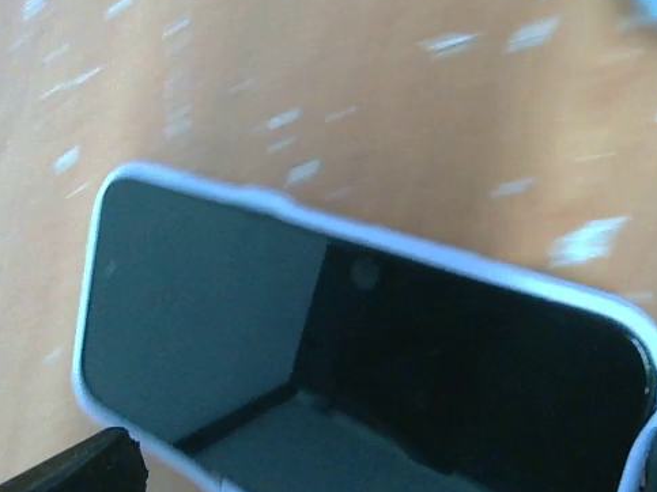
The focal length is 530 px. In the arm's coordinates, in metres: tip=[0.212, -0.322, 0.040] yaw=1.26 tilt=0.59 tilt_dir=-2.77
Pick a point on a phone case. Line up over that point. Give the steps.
Phone case: at (633, 317)
Going straight down, the gripper lands at: (443, 418)
Offset right in the picture ≈ 0.039 m
Offset up in the picture ≈ 0.024 m
Picture right, in the arm's axes = (cos(yaw), sin(yaw)) = (cos(1.26), sin(1.26)) = (0.306, 0.952)
Picture up, in the arm's axes = (-sin(yaw), cos(yaw)) = (-0.952, 0.306)
Move = offset right × picture right + offset up × picture up = 0.039 × (0.306, 0.952) + 0.024 × (-0.952, 0.306) = (-0.011, 0.044) m
Goal = tip + move = (0.212, -0.322) + (-0.011, 0.044) = (0.201, -0.278) m
Distance to move = √((-0.011)² + 0.044²) = 0.045 m
Already lined up (within 0.02 m)? 0.045 ≥ 0.02, so no
